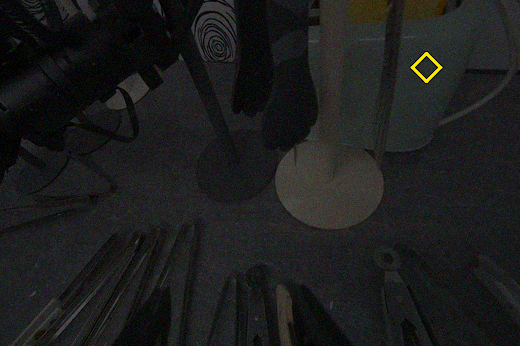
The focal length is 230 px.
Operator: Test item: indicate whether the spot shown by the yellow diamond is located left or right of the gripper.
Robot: right
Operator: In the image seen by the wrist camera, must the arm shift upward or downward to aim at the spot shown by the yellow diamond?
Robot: up
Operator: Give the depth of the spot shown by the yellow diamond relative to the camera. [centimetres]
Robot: 22.1 centimetres
